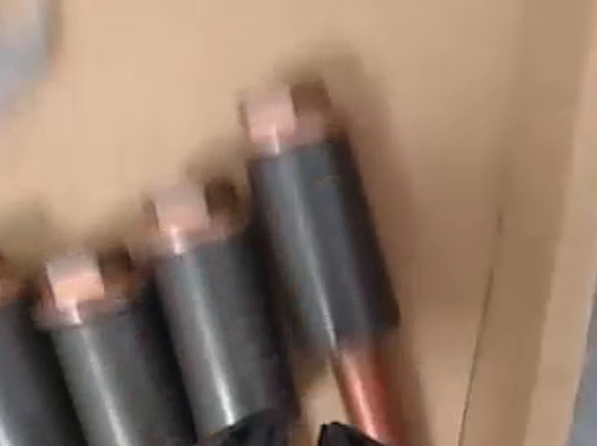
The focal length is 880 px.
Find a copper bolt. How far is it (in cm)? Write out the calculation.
Position in the image: (286, 114)
Edge pixels: (245, 129), (330, 103)
Apparent size = √((330 − 245)² + (129 − 103)²) = 89 px
Actual size ≈ 1.6 cm
Depth = focal length × actual size / apparent size = 880 × 1.6 / 89 = 15.8 cm
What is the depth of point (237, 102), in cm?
16.1
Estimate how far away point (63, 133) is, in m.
0.162
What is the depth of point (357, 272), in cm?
15.1
